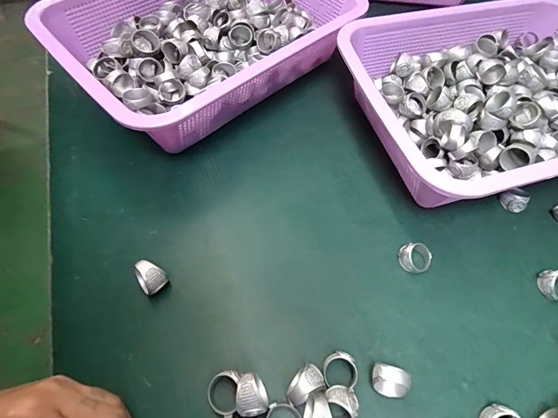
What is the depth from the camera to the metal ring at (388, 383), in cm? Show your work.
Edge pixels: (371, 381), (411, 381)
True size parallel to the image plane ~ 2.7 cm
Size in pixels = 411 - 371 = 40 px
Focal length ~ 350 px
Distance = focal length * true size / size in pixels = 350 * 2.7 / 40 = 23.6 cm
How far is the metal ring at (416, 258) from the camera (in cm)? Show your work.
Edge pixels: (397, 258), (432, 258)
True size parallel to the image plane ~ 3.0 cm
Size in pixels = 432 - 397 = 35 px
Distance = focal length * true size / size in pixels = 350 * 3.0 / 35 = 30.0 cm
